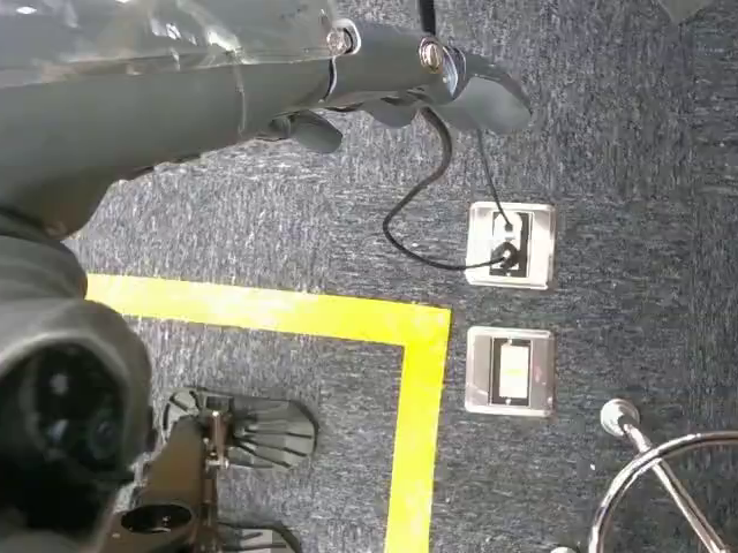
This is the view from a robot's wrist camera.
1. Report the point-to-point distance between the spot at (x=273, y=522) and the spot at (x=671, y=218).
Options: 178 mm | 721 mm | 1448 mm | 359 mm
721 mm
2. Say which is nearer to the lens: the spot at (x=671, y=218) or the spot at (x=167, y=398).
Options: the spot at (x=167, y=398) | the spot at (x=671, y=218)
the spot at (x=671, y=218)
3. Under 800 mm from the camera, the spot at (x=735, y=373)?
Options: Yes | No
Yes
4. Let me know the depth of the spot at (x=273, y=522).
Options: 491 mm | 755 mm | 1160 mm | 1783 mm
755 mm
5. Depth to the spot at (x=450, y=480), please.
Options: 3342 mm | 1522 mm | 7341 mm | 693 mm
693 mm
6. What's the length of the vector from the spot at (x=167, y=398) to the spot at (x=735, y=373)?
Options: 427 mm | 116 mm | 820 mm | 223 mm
820 mm
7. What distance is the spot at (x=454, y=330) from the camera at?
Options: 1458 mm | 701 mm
701 mm
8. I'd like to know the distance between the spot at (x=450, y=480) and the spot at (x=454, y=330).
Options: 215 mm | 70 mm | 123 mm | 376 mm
215 mm
